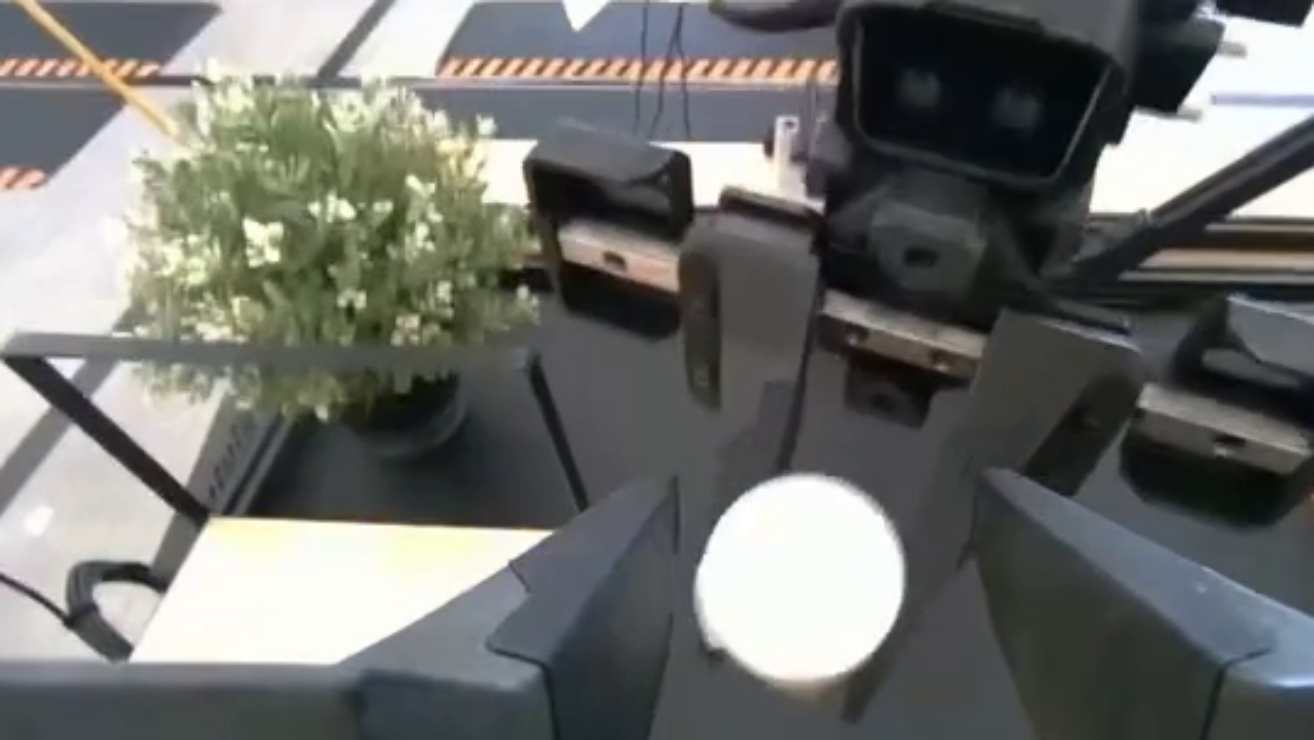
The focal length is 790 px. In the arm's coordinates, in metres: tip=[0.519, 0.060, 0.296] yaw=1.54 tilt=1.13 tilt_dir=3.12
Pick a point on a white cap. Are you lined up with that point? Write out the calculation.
White cap: at (799, 589)
Spot straight below the gripper: (827, 513)
Error right in the picture ≈ -0.005 m
Error up in the picture ≈ -0.011 m
Picture right, in the arm's axes = (cos(yaw), sin(yaw)) = (cos(1.54), sin(1.54)) = (0.031, 1.000)
Picture up, in the arm's axes = (-sin(yaw), cos(yaw)) = (-1.000, 0.031)
Move = error right * picture right + error up * picture up = -0.005 * (0.031, 1.000) + (-0.011) * (-1.000, 0.031) = (0.011, -0.005) m
Goal = tip + move = (0.519, 0.060) + (0.011, -0.005) = (0.530, 0.055) m
Distance to move = sqrt(0.011^2 + (-0.005)^2) = 0.012 m
Lined up (within 0.02 m)? 0.012 < 0.02, so yes
